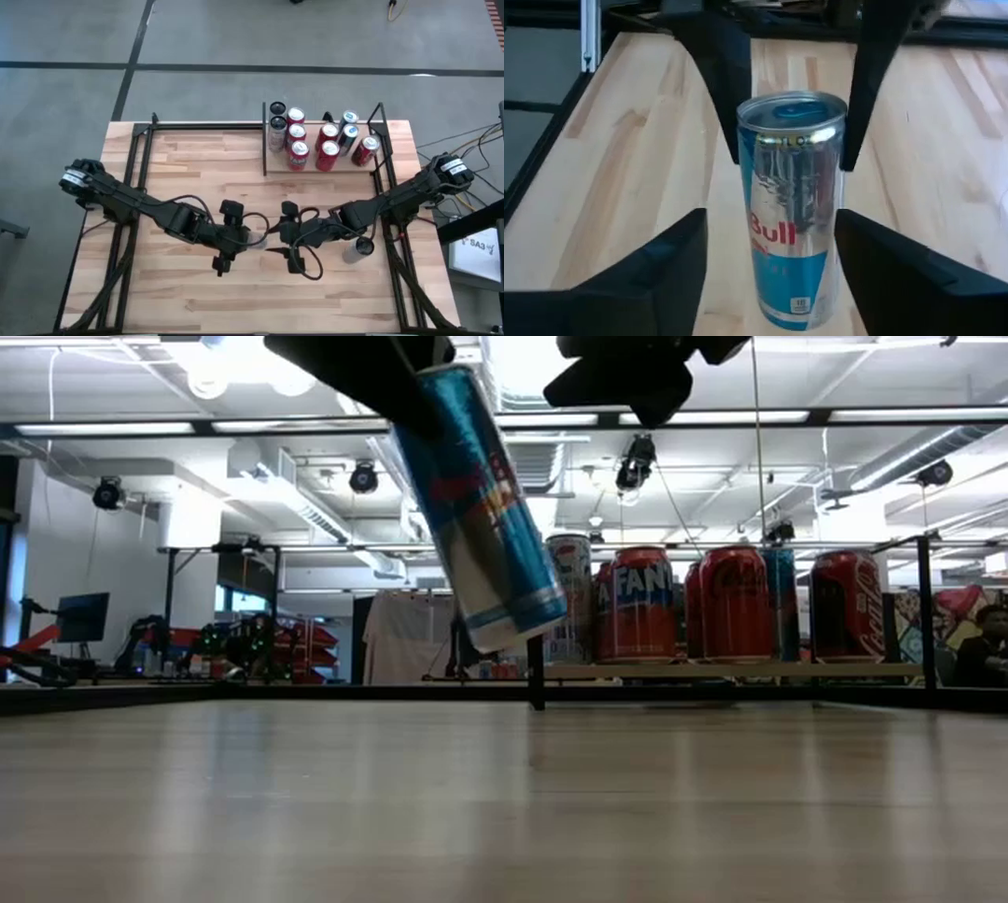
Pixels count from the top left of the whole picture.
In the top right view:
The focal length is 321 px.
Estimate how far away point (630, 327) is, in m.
0.049
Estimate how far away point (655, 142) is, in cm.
37.2
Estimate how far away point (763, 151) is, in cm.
13.5
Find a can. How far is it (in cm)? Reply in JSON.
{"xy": [792, 223], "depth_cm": 14.7}
